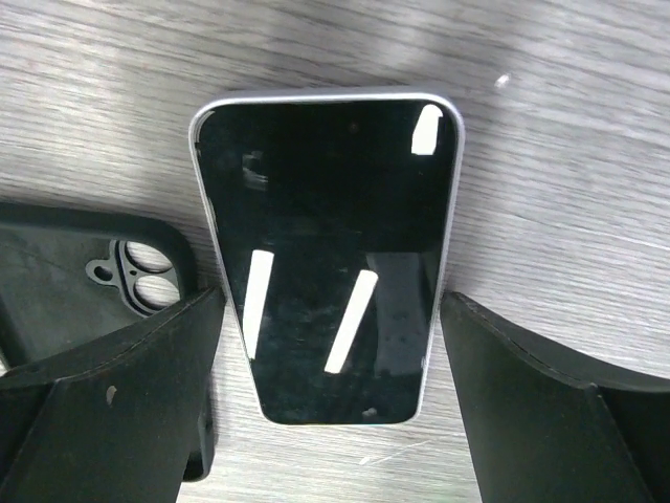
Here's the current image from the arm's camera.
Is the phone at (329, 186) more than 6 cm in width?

yep

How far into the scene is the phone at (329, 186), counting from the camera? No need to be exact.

Maybe 12 cm.

